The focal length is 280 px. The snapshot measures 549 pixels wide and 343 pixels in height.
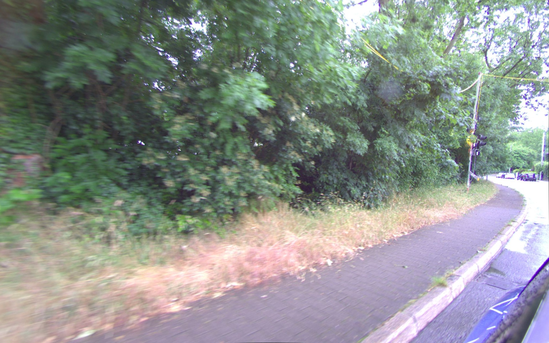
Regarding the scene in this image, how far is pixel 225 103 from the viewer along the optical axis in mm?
3141

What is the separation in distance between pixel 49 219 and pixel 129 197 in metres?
0.93

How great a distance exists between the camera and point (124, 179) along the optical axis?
4.35m

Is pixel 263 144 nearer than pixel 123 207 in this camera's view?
No

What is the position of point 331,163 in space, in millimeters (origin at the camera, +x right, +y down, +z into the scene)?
(1535, -129, 7230)

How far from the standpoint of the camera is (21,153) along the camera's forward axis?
11.3 feet

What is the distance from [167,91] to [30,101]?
1629 mm

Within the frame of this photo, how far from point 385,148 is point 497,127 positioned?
16554 millimetres

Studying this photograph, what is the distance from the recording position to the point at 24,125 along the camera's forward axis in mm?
3473

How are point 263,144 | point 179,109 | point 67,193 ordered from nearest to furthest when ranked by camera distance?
point 67,193 < point 179,109 < point 263,144

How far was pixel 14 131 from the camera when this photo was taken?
341 cm

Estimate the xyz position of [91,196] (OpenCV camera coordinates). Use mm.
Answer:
(-2437, 367, 3848)

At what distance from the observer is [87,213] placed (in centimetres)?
374

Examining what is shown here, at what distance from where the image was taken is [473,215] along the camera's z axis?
28.7 ft

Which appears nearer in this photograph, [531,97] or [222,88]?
[222,88]

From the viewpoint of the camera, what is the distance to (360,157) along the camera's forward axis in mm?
8316

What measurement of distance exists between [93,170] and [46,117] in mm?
876

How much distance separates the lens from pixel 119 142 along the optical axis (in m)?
4.19

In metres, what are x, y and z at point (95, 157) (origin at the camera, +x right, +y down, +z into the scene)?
(-2.28, -0.14, 3.68)

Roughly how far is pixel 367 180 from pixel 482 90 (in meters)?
10.1

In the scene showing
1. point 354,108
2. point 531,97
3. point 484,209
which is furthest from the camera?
point 531,97

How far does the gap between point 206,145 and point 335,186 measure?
4404 millimetres
